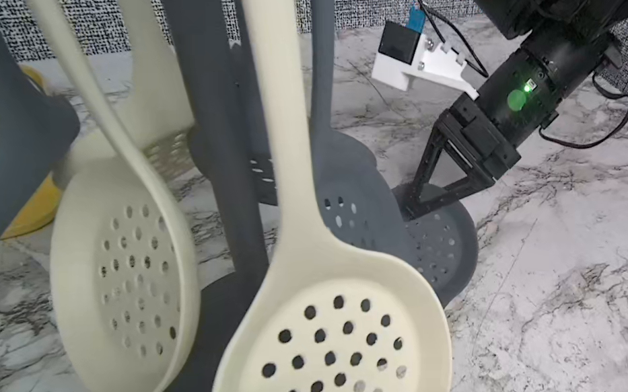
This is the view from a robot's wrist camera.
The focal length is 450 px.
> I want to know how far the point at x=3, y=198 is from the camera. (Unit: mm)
Estimated at 222 mm.
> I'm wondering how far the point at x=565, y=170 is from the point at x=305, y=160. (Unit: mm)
Around 457 mm.
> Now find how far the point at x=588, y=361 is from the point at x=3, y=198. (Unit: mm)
378 mm
